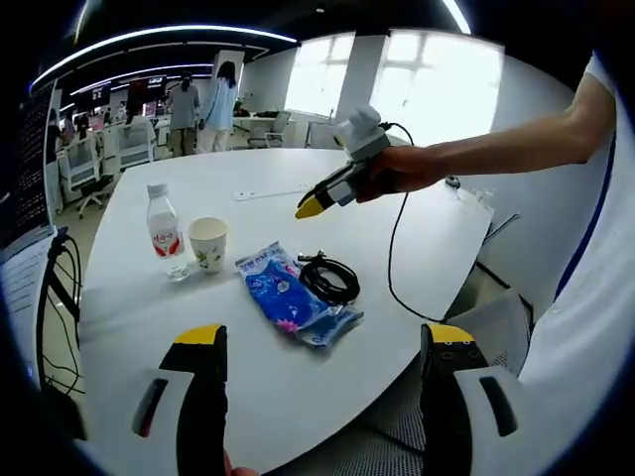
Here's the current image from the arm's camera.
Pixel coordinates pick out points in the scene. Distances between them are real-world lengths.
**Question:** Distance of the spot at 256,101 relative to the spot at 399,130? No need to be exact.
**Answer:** 4532 mm

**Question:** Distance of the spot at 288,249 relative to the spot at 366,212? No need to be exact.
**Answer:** 329 mm

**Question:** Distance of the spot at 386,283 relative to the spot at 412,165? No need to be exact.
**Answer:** 248 mm

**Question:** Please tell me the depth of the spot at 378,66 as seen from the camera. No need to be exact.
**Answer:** 2278 mm

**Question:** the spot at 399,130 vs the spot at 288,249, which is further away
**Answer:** The spot at 399,130

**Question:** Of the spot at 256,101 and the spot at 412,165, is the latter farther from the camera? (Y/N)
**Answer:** N

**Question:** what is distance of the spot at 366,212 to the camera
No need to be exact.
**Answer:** 664 mm

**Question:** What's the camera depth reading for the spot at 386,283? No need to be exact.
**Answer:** 410 mm

